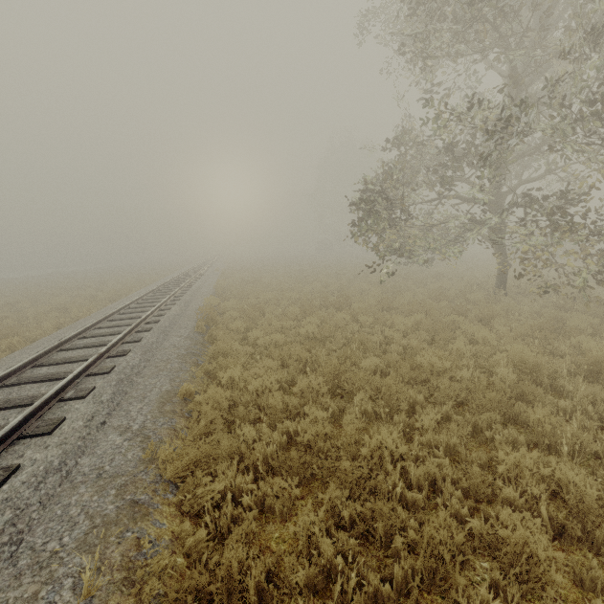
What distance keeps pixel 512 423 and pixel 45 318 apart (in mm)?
16968

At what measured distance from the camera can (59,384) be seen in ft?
18.5

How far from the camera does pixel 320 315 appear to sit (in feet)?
35.7

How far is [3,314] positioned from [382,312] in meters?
17.3

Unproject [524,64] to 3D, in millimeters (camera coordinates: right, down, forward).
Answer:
(7775, -8306, 10667)

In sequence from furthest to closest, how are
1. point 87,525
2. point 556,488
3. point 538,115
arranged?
point 538,115, point 556,488, point 87,525

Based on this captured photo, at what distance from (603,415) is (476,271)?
18.4 meters

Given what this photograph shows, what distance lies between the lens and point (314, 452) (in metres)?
4.54

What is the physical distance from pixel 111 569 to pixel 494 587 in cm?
352

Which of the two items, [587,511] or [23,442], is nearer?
[587,511]

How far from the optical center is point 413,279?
18.1 metres

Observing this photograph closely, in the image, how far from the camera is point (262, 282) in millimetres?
21059

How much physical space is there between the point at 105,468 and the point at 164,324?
7.04 meters

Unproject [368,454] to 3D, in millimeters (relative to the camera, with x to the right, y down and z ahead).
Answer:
(916, 2108, 4241)

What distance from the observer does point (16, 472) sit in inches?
148

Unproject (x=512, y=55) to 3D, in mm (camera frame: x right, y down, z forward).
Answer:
(5713, -6695, 8266)

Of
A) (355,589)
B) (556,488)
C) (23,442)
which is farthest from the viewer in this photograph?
(23,442)

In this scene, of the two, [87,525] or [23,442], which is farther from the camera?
[23,442]

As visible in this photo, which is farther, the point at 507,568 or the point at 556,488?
the point at 556,488

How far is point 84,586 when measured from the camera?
2479 millimetres

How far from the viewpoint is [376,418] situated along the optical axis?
5610 mm

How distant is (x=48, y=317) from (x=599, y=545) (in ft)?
59.1

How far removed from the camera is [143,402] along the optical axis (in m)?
5.60
